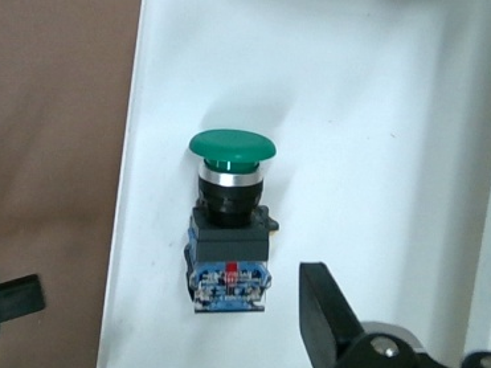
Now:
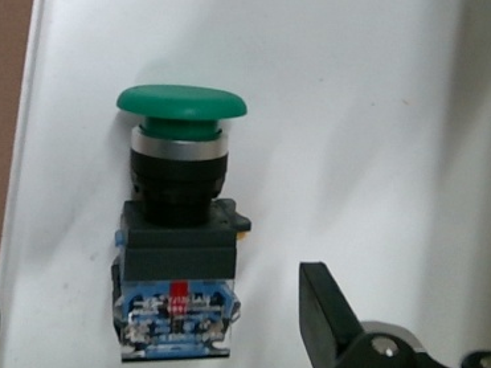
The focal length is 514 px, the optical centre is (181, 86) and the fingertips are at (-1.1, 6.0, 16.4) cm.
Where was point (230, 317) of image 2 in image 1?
[265, 285]
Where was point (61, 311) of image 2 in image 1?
[150, 280]
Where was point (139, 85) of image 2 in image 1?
[203, 131]
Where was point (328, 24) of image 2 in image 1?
[336, 81]
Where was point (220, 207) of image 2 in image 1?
[258, 212]
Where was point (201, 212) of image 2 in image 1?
[246, 218]
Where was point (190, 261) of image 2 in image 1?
[238, 250]
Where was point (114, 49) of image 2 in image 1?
[185, 105]
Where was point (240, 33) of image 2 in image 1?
[272, 91]
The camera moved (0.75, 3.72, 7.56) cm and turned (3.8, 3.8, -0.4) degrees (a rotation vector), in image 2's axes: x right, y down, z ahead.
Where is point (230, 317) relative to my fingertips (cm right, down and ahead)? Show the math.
Match in image 1: (265, 285)
Lens distortion: small
Corrected for the turn = (265, 285) rotated by (-3.8, -3.8, 0.4) degrees = (231, 324)
Shift in y = 324 - 317 = 7 px, too small to triangulate
Depth ≈ 15.2 cm
Right of the camera = (x - centre x) * depth / focal length = (230 - 181) * 15.2 / 514 = 1.4 cm
Down from the camera = (y - centre y) * depth / focal length = (317 - 86) * 15.2 / 514 = 6.8 cm
Offset = (right, down, depth) - fingertips = (1.4, 6.8, 15.2) - (-1.1, 6.0, 16.4) = (2.5, 0.8, -1.2) cm
Would closing now pinch that exact spot? maybe
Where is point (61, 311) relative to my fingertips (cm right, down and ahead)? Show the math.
Match in image 1: (150, 280)
Lens distortion: small
Corrected for the turn = (150, 280) rotated by (-3.8, -3.8, 0.4) degrees = (113, 321)
Shift in x = 113 - 61 = 52 px
Pixels from centre = 113 - 181 = -68 px
Depth = (focal length * move right - pixels from centre * move ahead) / shift = (514 * 0.75 - (-68) * 7.56) / 52 = (385.5 - (-514.08)) / 52 = 899.58 / 52 = 17.3 cm
Right of the camera = (x - centre x) * depth / focal length = (61 - 181) * 17.3 / 514 = -4.0 cm
Down from the camera = (y - centre y) * depth / focal length = (311 - 86) * 17.3 / 514 = 7.6 cm
Offset = (right, down, depth) - fingertips = (-4.0, 7.6, 17.3) - (-1.1, 6.0, 16.4) = (-2.9, 1.6, 0.9) cm
Would closing now pinch that exact spot? maybe
